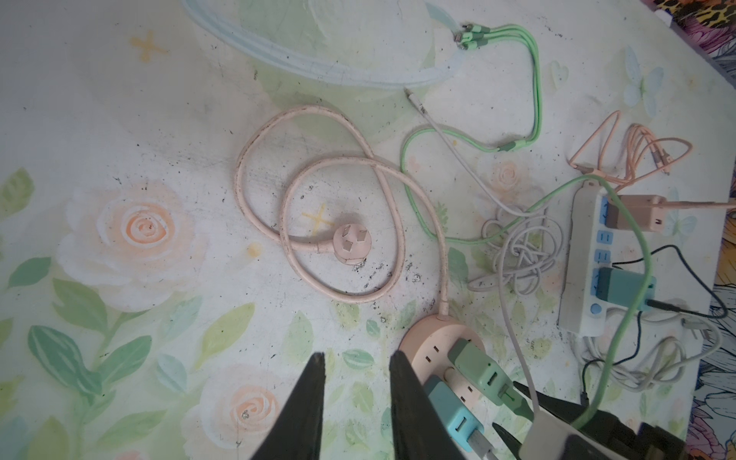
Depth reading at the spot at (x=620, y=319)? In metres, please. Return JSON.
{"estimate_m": 0.412}
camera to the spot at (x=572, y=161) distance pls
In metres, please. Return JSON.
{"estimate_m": 0.365}
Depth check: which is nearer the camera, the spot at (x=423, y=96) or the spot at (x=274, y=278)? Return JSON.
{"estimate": "spot at (x=274, y=278)"}
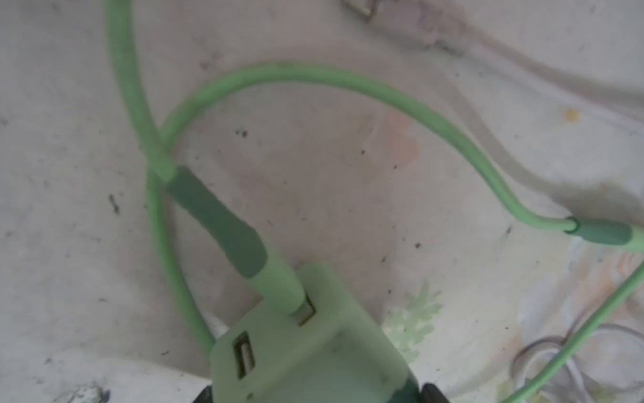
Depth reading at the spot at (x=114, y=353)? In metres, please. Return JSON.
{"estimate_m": 0.087}
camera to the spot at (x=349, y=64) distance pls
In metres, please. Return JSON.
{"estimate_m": 0.079}
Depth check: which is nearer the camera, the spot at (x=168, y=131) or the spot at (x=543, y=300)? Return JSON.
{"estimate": "spot at (x=168, y=131)"}
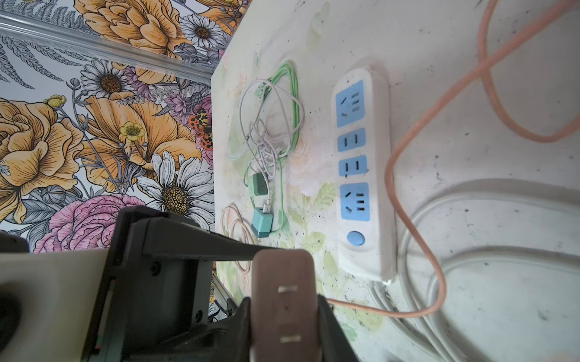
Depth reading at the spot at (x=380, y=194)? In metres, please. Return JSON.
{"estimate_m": 0.184}
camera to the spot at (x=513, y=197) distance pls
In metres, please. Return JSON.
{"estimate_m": 0.127}
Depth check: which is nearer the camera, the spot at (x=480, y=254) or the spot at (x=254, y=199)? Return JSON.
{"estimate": "spot at (x=480, y=254)"}
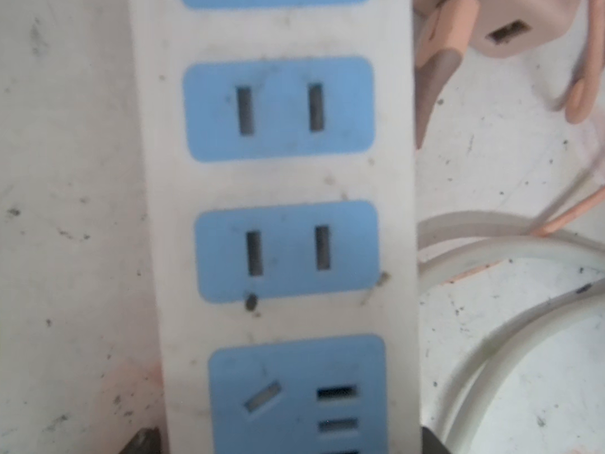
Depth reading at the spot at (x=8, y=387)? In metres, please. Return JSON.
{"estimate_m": 0.083}
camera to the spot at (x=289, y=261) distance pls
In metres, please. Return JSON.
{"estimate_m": 0.067}
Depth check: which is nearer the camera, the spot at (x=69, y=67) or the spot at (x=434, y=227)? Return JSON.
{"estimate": "spot at (x=69, y=67)"}
